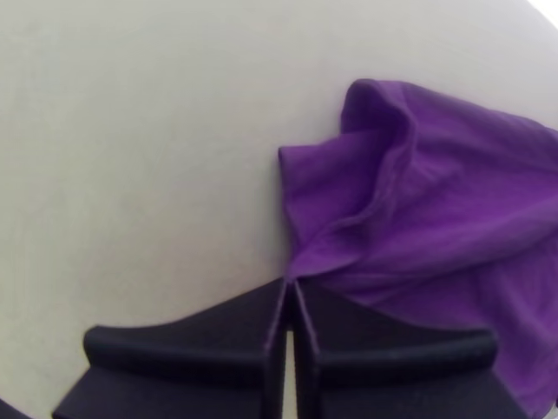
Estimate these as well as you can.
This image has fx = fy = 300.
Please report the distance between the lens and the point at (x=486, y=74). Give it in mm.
187 millimetres
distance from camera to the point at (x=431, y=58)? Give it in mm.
168 millimetres
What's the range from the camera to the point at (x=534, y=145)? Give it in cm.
16.2 centimetres
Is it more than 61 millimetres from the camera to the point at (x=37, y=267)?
yes
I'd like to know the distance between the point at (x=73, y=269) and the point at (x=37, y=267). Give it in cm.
2.1 centimetres
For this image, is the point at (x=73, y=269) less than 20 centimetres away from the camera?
yes
